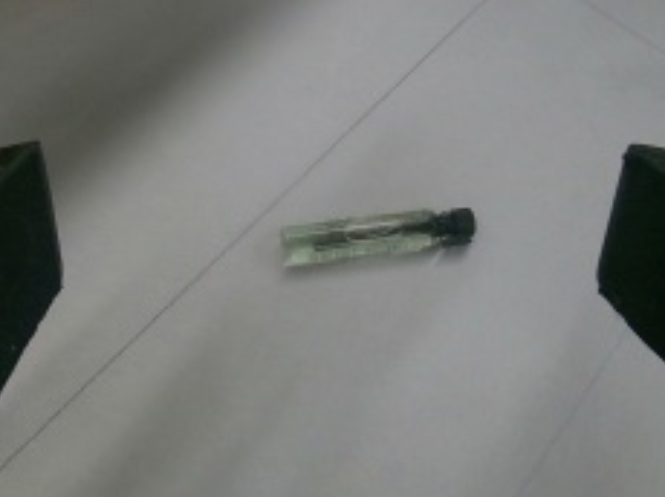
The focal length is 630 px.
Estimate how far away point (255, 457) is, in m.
0.145
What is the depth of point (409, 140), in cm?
18.5
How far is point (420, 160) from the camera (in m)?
0.182
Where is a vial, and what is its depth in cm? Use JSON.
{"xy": [409, 232], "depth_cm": 16.6}
